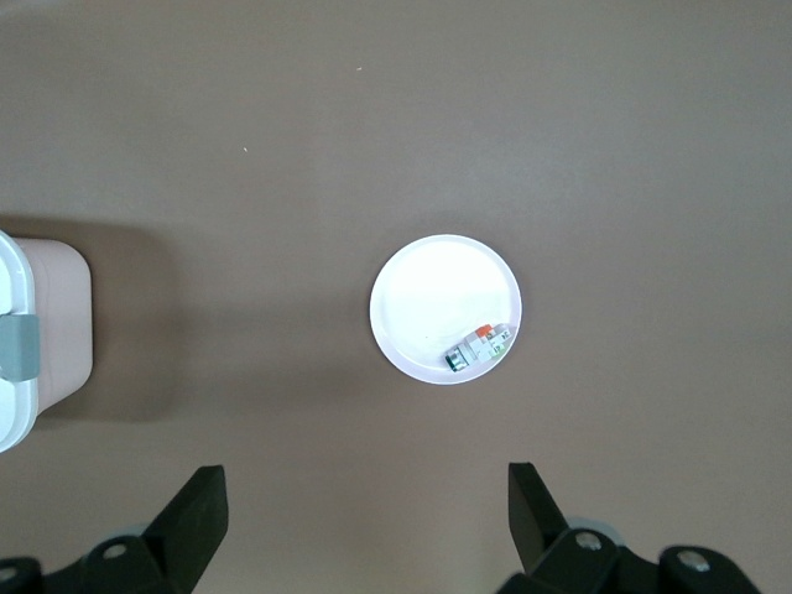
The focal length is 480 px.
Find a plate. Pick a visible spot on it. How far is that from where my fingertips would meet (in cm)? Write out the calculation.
Where the fingertips would meet: at (367, 473), depth ≈ 16.4 cm
Plate: at (443, 287), depth ≈ 59.3 cm
Ahead = object depth − fingertip depth = 59.3 − 16.4 = 42.9 cm
Right of the fingertips ≈ 6.6 cm
Down from the fingertips ≈ -7.4 cm
Straight-line distance = √(ahead² + right² + down²) = √(42.9² + 6.6² + (-7.4)²) = 44.0 cm
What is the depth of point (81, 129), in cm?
57.8
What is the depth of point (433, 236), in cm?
57.4
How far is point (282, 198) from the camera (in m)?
0.586
